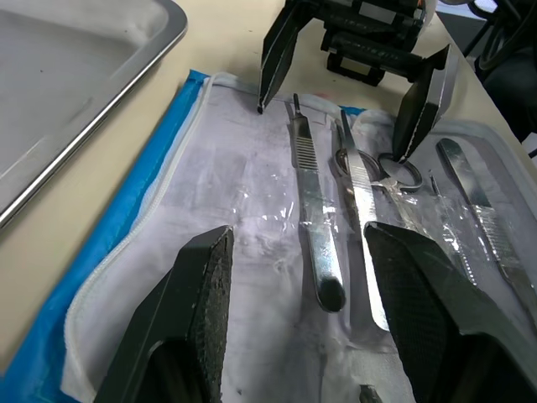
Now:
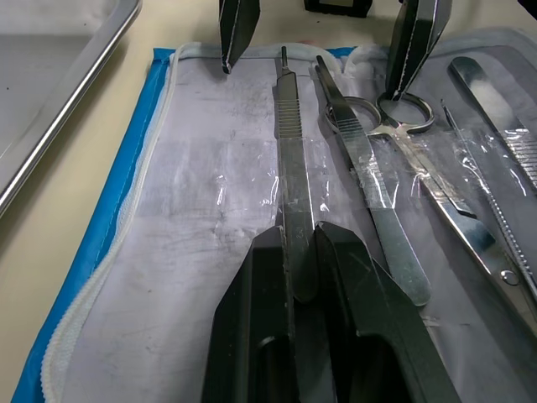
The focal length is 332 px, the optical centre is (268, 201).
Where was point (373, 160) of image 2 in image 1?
[373, 205]
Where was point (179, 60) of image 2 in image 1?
[213, 84]
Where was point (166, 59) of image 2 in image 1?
[200, 80]
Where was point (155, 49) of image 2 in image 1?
[191, 71]
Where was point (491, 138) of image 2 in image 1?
[465, 209]
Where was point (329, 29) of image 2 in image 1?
[342, 89]
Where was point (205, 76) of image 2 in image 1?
[235, 104]
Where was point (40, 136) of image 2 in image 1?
[87, 122]
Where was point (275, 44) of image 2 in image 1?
[297, 90]
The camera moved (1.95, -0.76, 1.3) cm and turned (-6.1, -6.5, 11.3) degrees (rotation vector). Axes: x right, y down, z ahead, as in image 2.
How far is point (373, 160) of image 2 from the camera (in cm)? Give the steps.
Same point in image 1: (373, 205)
Lens distortion: small
Corrected for the turn = (373, 205) rotated by (6.1, 6.5, -11.3) degrees = (412, 144)
Parallax in x = 412 - 373 = 39 px
Pixels from centre = 412 - 268 = 144 px
Depth = (focal length · move right - pixels from centre · move ahead) / parallax = (332 · 1.95 - 144 · 1.3) / 39 = (647.4 - 187.2) / 39 = 460.2 / 39 = 11.8 cm
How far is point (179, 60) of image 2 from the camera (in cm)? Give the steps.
Same point in image 1: (213, 84)
Lens distortion: small
Corrected for the turn = (213, 84) rotated by (6.1, 6.5, -11.3) degrees = (224, 55)
Parallax in x = 224 - 179 = 45 px
Pixels from centre = 224 - 268 = -44 px
Depth = (focal length · move right - pixels from centre · move ahead) / parallax = (332 · 1.95 - (-44) · 1.3) / 45 = (647.4 - (-57.2)) / 45 = 704.6 / 45 = 15.7 cm
